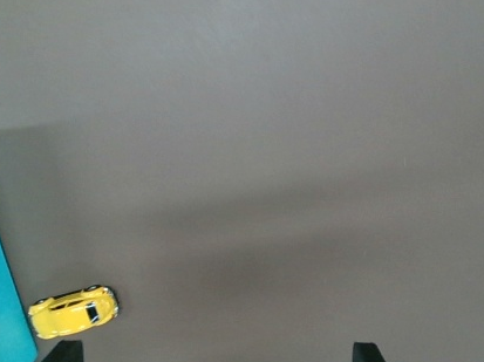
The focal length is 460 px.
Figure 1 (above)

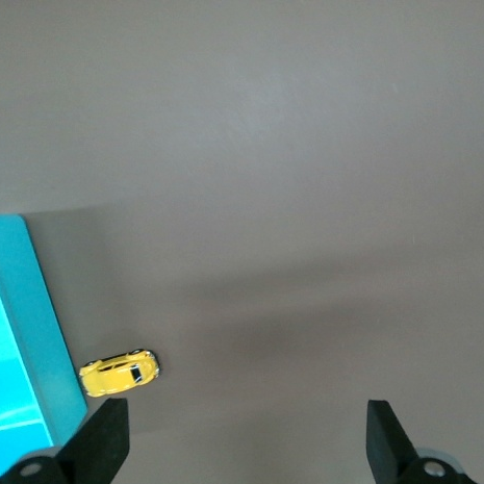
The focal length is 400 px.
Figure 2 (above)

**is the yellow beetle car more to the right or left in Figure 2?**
Left

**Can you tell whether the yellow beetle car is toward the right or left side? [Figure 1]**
Left

